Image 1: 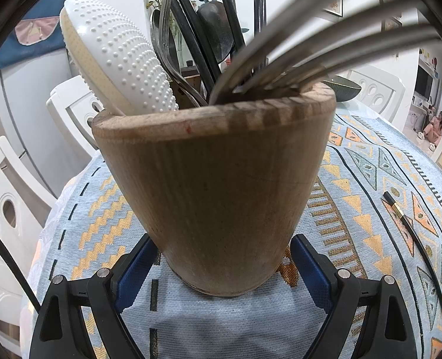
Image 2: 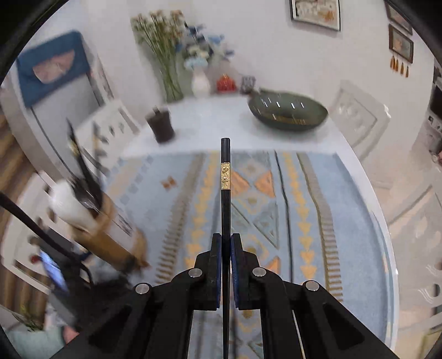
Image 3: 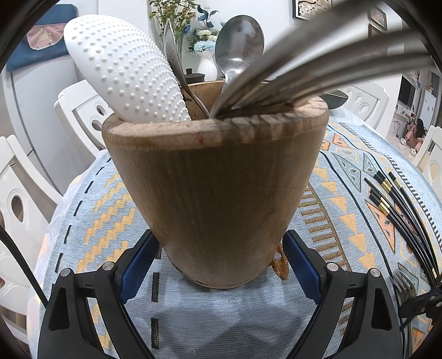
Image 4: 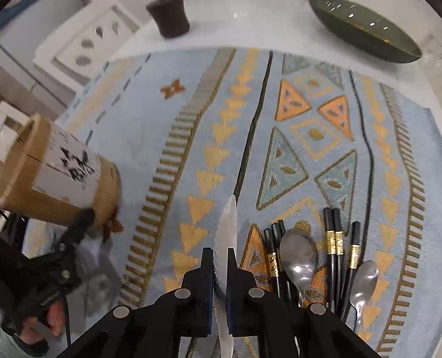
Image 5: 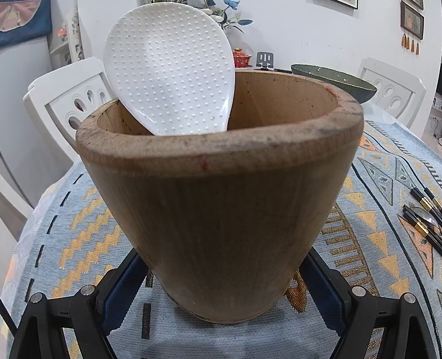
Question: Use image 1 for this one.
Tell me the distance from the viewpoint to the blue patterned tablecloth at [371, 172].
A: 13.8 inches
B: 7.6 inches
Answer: B

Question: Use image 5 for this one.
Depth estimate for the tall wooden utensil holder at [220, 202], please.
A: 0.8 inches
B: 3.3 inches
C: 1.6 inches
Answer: C

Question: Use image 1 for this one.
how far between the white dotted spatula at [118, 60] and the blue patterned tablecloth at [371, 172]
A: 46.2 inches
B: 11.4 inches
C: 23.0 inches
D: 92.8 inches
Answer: B

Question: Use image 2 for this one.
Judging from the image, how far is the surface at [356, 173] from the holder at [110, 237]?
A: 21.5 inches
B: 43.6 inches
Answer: A

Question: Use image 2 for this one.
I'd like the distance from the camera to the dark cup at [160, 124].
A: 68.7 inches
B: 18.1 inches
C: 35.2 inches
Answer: B

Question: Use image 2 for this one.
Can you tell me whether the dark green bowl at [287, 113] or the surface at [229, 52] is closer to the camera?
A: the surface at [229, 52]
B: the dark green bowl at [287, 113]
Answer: B

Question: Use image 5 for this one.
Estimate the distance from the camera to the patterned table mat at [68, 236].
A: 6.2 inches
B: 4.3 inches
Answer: A

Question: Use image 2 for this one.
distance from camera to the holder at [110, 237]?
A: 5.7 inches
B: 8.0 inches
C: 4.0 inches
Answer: B

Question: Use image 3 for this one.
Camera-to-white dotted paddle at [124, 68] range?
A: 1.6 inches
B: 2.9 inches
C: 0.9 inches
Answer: A

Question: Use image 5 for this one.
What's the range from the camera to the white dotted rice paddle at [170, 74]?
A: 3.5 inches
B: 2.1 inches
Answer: A

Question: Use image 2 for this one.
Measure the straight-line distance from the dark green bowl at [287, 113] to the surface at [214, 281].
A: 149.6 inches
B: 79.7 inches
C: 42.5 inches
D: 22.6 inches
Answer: D

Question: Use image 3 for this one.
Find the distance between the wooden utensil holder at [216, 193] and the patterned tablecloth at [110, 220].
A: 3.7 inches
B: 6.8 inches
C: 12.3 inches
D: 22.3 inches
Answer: B

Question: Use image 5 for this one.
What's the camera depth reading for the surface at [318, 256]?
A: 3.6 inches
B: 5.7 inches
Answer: A

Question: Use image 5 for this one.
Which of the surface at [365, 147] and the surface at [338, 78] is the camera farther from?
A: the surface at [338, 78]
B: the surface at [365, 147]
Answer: A

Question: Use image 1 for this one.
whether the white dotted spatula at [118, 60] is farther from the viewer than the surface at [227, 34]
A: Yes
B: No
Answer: B

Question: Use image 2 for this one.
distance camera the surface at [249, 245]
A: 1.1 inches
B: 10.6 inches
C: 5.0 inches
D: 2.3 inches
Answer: B

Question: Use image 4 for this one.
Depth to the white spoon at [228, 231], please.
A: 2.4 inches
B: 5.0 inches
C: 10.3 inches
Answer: B

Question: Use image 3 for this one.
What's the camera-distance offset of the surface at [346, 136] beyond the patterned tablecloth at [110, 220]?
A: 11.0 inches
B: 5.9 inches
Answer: B

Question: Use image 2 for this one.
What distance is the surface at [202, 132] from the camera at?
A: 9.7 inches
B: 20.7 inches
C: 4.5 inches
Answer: B

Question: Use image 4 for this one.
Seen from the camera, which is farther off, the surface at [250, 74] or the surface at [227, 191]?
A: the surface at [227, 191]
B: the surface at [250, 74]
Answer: B

